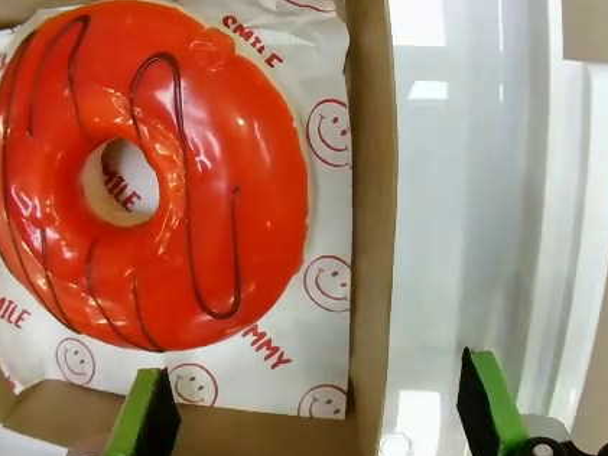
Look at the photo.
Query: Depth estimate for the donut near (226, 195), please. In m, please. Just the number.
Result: 0.111
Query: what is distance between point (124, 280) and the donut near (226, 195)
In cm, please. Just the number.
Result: 3.4
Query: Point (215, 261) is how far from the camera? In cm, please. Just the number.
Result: 11.6
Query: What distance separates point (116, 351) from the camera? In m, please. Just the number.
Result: 0.164
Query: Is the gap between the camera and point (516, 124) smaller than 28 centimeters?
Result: yep
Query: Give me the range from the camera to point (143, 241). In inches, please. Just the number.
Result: 4.7
